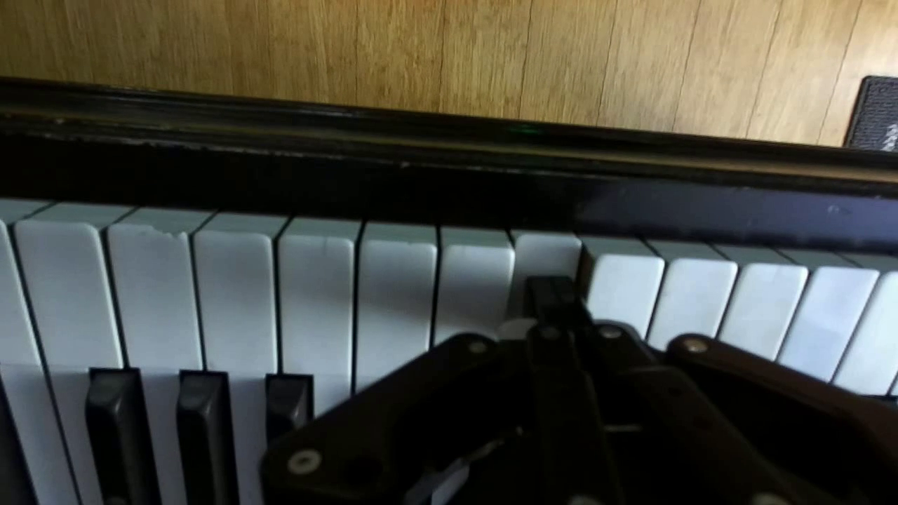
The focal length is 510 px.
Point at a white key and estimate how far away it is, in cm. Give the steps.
Pixel: (316, 244)
Edge pixels: (280, 315), (353, 319)
Size in pixels = √((353 − 280)² + (319 − 315)²) = 73 px
True size ≈ 2.2 cm
Distance from the camera = focal length × true size ÷ size in pixels = 510 × 2.2 ÷ 73 = 15.4 cm
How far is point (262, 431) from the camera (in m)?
0.173
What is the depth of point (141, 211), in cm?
15.7
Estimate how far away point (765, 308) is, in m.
0.167
